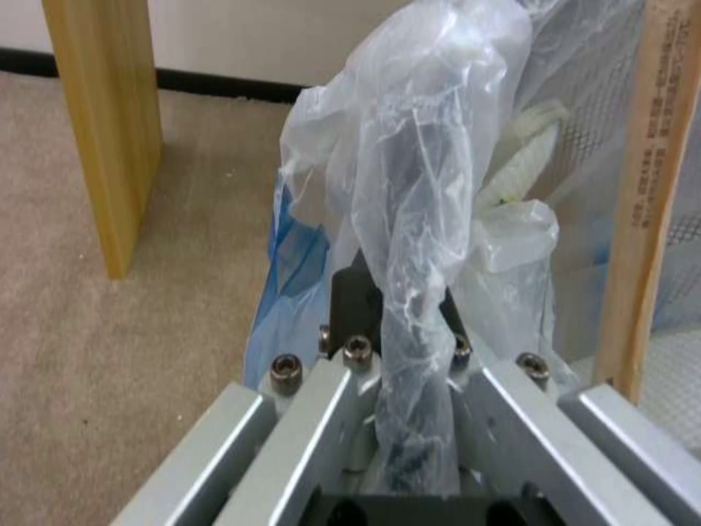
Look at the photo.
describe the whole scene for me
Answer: Silvery gripper fingers with visible bolts come in from the bottom, with bunched clear plastic between them. Behind are more plastic, something blue, and a mesh-like surface on the right next to a tan strip with printed characters. On the left there's a yellowish wooden piece over brownish carpet, with a pale wall and dark baseboard at the back.
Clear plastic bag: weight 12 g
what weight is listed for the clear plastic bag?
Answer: 12 g
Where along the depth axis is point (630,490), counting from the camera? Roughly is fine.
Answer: About 6 centimeters
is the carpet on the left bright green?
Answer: No, it's brownish beige.
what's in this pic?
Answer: A metal gripper is holding a crumpled clear plastic bag above a carpeted floor.
